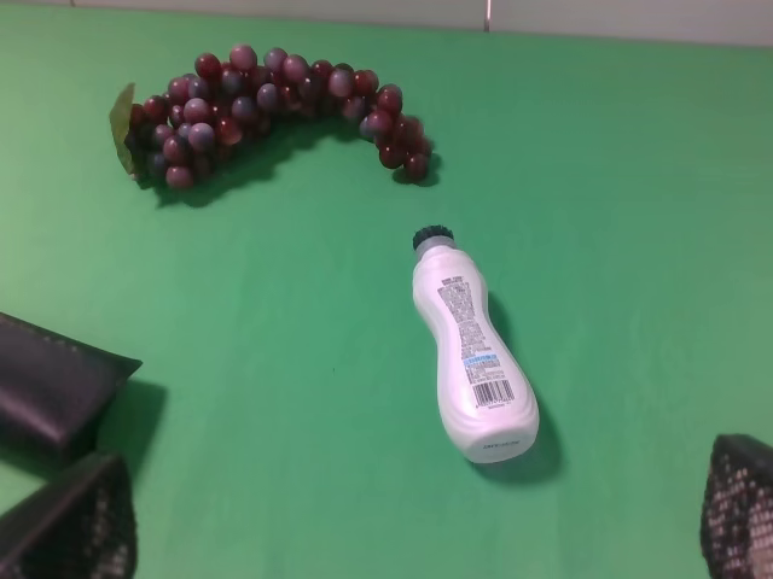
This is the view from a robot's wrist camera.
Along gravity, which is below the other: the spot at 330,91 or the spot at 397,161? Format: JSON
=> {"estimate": "spot at 397,161"}
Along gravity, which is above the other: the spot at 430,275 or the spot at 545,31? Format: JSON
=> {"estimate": "spot at 430,275"}
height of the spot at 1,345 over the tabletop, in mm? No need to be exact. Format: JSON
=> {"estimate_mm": 34}
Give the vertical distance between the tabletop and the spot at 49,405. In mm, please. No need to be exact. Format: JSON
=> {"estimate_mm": 35}
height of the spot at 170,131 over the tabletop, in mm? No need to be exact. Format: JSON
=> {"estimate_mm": 37}
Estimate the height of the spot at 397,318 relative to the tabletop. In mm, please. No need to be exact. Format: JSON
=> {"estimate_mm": 0}
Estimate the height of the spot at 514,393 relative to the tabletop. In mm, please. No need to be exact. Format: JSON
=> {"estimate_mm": 33}
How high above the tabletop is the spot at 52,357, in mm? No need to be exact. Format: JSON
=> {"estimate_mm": 32}
